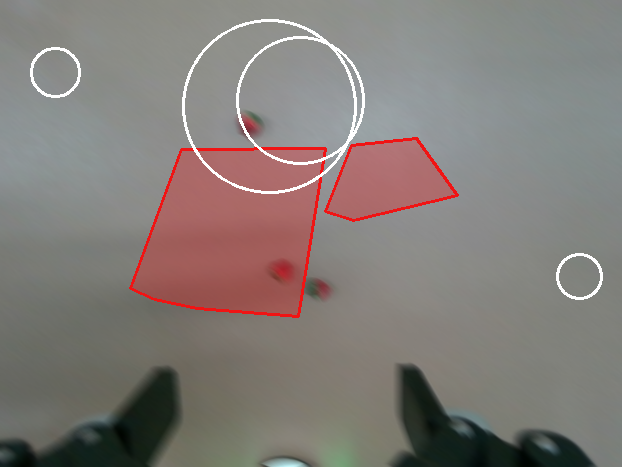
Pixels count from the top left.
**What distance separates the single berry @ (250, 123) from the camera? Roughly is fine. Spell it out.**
Sixty centimetres

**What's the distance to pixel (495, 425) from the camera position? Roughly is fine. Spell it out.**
Seventy-two centimetres

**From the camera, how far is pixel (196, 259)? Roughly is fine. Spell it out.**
Sixty-six centimetres

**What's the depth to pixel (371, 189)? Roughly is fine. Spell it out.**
Sixty-four centimetres

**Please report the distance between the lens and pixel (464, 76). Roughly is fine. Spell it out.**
Sixty-one centimetres

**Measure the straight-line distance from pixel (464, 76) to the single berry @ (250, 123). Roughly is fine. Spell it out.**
Thirty-five centimetres

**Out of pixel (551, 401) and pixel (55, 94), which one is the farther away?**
Pixel (551, 401)

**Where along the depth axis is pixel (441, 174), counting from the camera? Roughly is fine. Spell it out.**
Sixty-four centimetres

